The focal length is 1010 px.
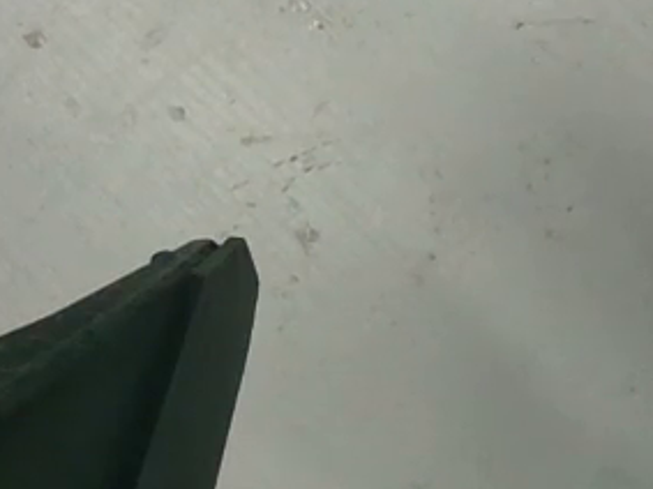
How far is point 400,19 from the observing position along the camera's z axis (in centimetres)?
26.6

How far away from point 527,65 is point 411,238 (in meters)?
0.057

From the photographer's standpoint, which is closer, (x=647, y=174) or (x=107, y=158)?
(x=647, y=174)

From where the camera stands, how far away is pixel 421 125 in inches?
10.69

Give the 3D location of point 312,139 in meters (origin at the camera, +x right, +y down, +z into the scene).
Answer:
(-0.003, -0.029, 0.279)

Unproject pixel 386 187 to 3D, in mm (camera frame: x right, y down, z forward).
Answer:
(17, -16, 278)

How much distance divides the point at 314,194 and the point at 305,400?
0.195 feet

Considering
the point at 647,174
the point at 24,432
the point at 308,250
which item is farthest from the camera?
the point at 308,250

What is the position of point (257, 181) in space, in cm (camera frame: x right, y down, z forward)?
(-1.8, -1.8, 28.5)

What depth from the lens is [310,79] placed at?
0.275 metres

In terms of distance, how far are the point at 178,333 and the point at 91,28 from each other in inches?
6.99

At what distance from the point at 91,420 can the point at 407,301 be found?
18.5cm

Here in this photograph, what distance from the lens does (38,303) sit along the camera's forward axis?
30.7 cm

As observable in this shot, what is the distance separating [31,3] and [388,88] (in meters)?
0.099

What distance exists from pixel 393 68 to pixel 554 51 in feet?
0.143

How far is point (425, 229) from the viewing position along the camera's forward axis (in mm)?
278

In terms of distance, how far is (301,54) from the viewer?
27.4 centimetres

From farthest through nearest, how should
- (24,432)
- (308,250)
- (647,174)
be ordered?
(308,250) > (647,174) > (24,432)

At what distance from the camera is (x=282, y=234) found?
287 millimetres

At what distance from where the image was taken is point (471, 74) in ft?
0.870

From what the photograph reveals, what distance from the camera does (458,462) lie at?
29.2cm

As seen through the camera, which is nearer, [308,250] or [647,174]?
[647,174]
